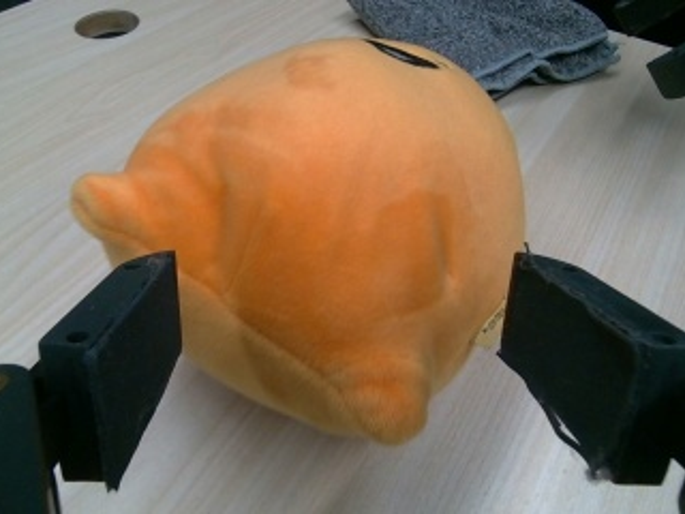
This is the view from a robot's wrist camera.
What is the distance between the camera and the spot at pixel <302, 363>? Tell me briefly.
=> 112 millimetres.
Estimate how far from the lens the spot at pixel <450, 249> is. Tell me briefly.
=> About 125 millimetres from the camera.
How big is the depth gap between the spot at pixel <645, 58> and the spot at pixel <22, 80>? Answer in a sentence.
=> It's 68 millimetres farther away.
Tell me the distance from the camera to the spot at pixel <279, 292>. Answer in a sentence.
=> The depth is 111 millimetres.
